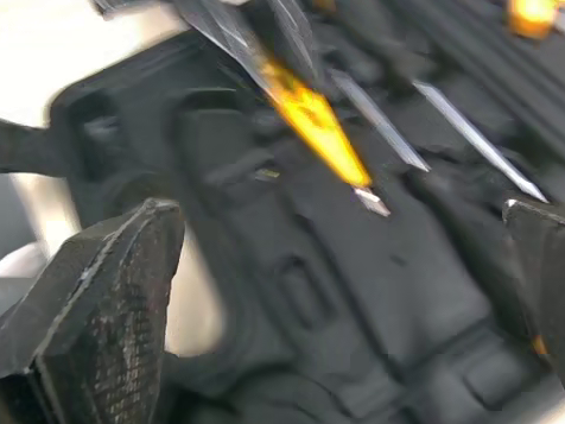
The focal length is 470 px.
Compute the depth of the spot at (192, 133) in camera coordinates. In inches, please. 9.1 inches
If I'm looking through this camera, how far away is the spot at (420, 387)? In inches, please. 6.3 inches
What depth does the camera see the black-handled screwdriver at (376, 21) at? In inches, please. 8.9 inches
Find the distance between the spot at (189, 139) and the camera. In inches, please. 9.0 inches
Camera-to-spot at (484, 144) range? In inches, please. 7.6 inches
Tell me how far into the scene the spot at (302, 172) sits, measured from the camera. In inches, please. 8.1 inches
